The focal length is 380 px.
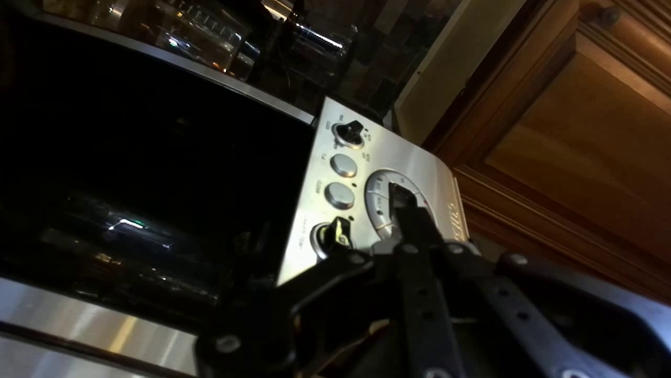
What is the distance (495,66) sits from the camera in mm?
665

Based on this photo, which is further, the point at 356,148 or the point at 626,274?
the point at 626,274

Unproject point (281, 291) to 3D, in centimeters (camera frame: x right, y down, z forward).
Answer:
(-1.5, 2.7, 10.3)

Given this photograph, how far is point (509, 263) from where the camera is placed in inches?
4.63

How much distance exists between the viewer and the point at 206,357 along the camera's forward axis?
80 mm

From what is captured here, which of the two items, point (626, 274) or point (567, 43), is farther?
point (626, 274)

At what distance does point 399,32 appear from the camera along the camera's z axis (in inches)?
38.63

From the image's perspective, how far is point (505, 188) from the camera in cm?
78.9

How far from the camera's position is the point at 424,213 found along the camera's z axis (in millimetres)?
158

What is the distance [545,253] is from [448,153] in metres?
0.368

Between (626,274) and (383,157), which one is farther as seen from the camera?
(626,274)

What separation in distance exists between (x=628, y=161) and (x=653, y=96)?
0.128 metres

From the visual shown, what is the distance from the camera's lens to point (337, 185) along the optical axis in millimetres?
186

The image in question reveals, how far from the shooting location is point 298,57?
0.928 metres

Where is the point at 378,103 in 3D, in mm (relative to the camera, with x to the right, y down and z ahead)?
(113, -244, 1085)

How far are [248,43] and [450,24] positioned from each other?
68.4 centimetres

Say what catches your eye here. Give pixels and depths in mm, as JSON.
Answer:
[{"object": "wooden cabinet", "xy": [592, 147], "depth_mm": 729}, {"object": "machine", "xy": [409, 157], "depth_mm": 238}]

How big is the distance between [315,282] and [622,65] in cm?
76.7
